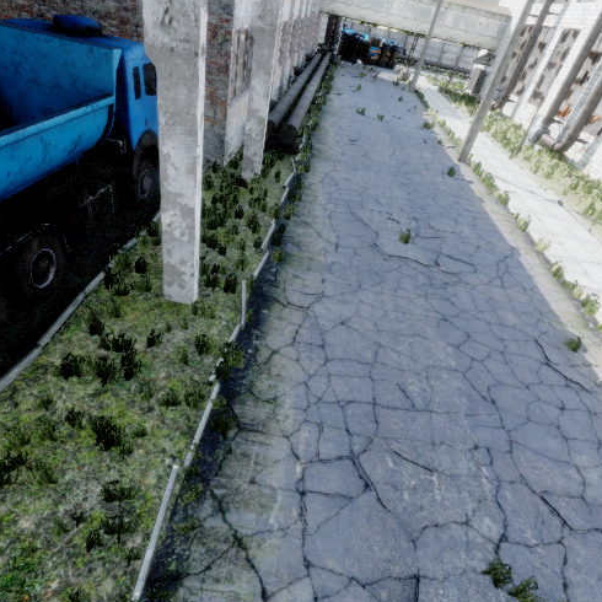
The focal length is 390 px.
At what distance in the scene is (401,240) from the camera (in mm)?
11999

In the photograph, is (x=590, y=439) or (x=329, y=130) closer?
(x=590, y=439)

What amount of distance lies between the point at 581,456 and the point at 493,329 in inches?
127

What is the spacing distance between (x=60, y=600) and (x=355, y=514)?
342cm

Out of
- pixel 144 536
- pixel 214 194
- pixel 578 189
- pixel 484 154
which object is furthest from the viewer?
pixel 484 154

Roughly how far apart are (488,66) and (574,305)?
43904 millimetres

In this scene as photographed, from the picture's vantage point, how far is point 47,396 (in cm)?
547

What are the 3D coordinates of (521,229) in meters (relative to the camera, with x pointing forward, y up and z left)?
(14.66, 2.61, -8.05)

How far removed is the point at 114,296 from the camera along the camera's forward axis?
7.68 m

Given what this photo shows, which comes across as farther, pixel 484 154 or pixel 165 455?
pixel 484 154

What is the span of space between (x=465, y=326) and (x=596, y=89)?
2313cm

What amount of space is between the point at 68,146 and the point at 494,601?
9569 mm

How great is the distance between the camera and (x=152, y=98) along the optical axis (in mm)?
9737

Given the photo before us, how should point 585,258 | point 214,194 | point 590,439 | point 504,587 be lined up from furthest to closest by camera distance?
point 585,258, point 214,194, point 590,439, point 504,587

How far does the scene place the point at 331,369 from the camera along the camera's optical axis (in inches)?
285

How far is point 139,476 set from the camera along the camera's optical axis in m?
5.02

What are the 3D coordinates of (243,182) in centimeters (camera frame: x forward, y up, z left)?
(1301, 389, 190)

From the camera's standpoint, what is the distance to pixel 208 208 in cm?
1146

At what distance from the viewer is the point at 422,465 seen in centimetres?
594

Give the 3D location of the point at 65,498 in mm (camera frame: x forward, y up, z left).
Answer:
(4636, -2395, 2860)

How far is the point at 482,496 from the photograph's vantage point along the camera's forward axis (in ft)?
18.9

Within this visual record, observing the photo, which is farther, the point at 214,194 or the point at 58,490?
the point at 214,194

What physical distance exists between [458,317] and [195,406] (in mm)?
6487
